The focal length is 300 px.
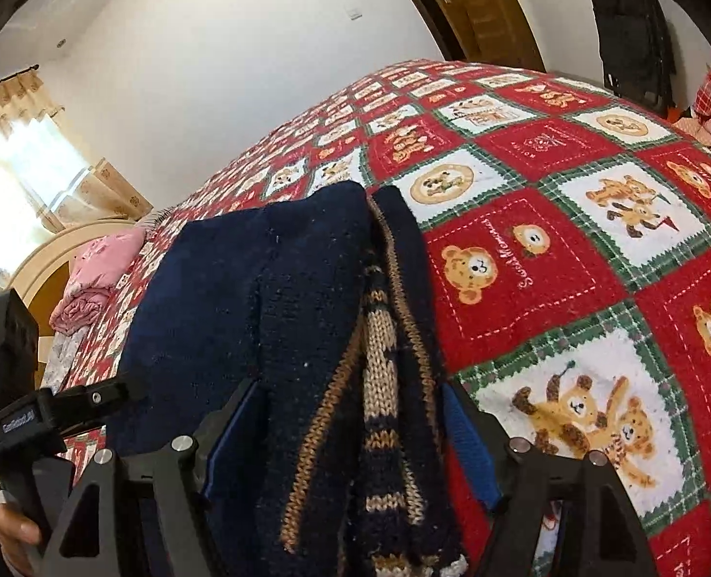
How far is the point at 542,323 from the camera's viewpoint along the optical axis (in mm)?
107

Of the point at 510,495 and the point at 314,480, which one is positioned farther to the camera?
the point at 314,480

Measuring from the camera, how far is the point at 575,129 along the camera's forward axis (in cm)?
17.3

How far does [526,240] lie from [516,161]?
8.6cm

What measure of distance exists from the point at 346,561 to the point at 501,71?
61.5 centimetres

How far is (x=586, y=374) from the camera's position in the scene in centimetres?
8.5

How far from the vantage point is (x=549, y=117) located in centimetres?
20.2

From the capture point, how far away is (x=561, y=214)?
132mm

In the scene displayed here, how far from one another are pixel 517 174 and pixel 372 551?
0.714 ft

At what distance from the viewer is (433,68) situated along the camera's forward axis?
559 millimetres

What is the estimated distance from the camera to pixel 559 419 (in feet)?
0.268

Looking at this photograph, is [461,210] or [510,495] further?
[461,210]

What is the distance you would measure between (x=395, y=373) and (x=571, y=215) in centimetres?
12.9

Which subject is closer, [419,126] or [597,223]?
[597,223]

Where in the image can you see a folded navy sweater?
(268,311)

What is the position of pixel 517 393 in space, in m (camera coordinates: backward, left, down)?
(-0.097, -0.062, 0.039)

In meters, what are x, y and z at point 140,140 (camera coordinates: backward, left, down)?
(-1.580, 1.579, -1.141)

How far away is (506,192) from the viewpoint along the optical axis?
0.166 metres
